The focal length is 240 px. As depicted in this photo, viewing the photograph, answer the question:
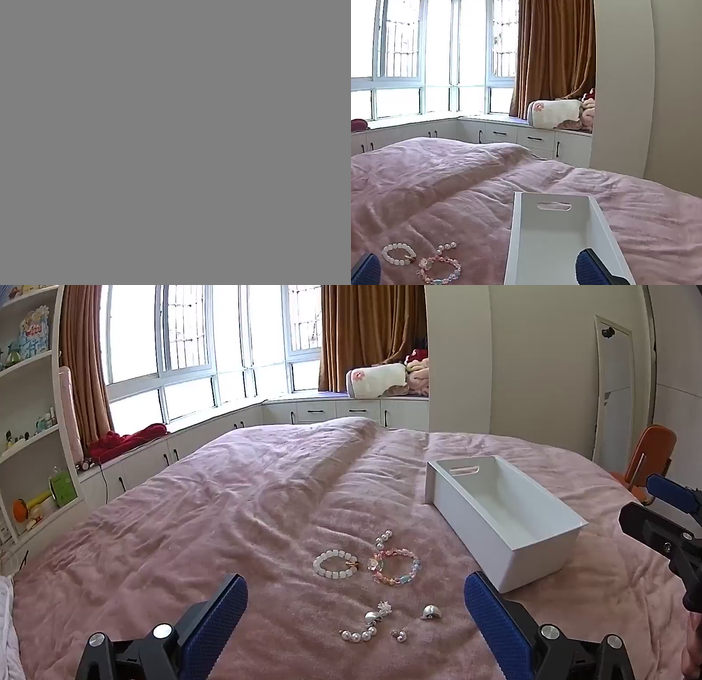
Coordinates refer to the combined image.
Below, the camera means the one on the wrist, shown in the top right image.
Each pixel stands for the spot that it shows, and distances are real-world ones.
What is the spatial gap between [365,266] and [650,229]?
655mm

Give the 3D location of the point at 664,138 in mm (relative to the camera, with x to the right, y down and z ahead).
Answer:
(882, -59, 1359)

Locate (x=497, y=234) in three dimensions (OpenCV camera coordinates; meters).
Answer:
(-0.062, 0.203, 0.507)

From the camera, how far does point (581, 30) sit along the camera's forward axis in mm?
2154

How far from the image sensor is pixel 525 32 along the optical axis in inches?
95.96

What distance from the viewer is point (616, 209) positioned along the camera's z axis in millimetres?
674

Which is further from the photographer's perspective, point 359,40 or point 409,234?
point 359,40

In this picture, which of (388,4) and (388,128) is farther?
(388,4)

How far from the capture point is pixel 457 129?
2.48m

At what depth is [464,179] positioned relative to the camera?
2.431ft

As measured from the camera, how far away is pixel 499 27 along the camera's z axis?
2946mm

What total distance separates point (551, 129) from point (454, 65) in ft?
6.17

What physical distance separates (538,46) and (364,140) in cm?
187.2

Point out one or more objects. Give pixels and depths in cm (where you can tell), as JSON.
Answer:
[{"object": "white bead bracelet", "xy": [399, 254]}, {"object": "empty white bin", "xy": [552, 256], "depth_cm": 45.9}, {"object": "multicoloured bead bracelet", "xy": [440, 269]}]

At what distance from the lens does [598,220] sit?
43.7cm

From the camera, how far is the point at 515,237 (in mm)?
364

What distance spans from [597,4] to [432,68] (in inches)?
87.30

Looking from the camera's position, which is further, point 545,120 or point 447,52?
point 447,52
